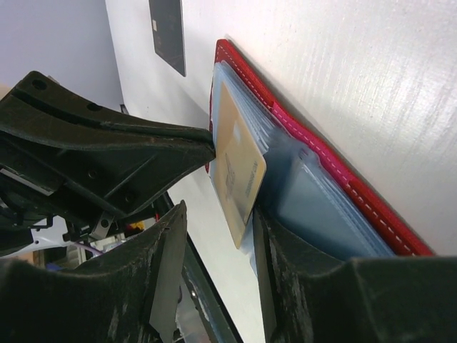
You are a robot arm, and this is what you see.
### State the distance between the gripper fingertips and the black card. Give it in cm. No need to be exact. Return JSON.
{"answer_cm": 17}

